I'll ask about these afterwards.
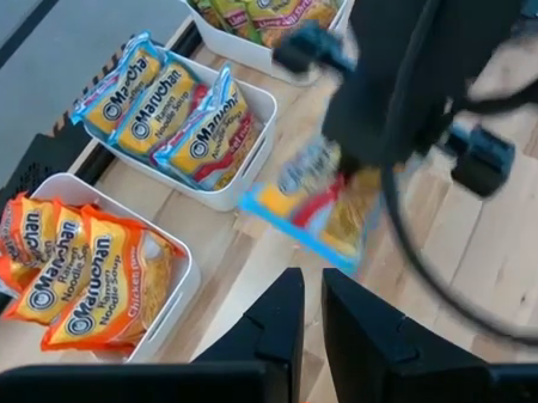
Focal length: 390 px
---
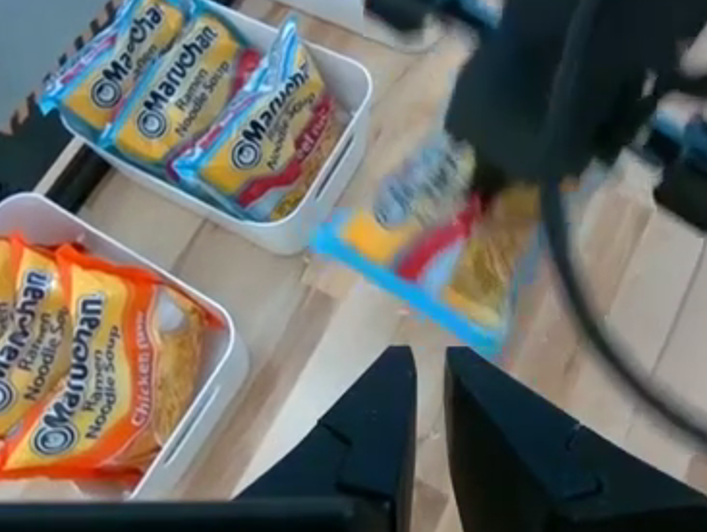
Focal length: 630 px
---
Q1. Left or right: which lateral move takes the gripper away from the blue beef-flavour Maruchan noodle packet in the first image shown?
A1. right

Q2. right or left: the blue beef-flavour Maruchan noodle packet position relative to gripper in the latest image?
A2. left

